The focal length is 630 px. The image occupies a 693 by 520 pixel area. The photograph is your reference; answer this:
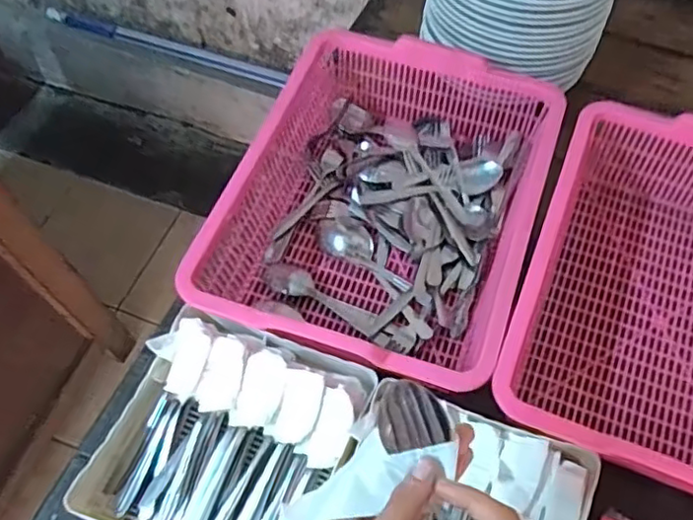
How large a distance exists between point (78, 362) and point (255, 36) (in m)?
0.894

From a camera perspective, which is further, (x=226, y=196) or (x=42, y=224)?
(x=42, y=224)

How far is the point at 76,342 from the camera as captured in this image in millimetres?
1258

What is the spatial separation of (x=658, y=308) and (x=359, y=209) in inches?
14.08

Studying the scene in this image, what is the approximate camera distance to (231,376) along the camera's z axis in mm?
622

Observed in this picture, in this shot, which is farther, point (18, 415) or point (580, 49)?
point (18, 415)

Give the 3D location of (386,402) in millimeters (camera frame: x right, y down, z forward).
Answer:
(22, 75, 333)

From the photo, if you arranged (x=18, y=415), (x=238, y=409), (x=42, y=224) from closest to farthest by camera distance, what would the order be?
(x=238, y=409), (x=18, y=415), (x=42, y=224)

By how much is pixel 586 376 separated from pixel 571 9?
44.1 centimetres

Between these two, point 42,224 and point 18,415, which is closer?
point 18,415

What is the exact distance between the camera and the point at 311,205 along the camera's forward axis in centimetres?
78.0

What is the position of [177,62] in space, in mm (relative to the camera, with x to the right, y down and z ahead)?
(-472, -560, 1830)

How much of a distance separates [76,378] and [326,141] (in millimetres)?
828

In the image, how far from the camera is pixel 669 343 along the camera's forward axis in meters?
0.667

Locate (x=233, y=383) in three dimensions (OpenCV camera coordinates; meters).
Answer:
(-0.107, 0.119, 0.622)

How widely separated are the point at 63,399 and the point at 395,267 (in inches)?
34.98

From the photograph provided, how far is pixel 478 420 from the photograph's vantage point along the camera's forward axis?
0.588 m

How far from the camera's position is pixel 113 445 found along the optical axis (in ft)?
2.002

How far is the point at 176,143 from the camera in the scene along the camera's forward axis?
6.225 ft

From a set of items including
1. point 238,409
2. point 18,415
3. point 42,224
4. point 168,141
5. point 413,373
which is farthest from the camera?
point 168,141

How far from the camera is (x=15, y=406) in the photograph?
1.137m

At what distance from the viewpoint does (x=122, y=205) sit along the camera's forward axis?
1765 millimetres

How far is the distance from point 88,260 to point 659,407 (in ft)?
4.944
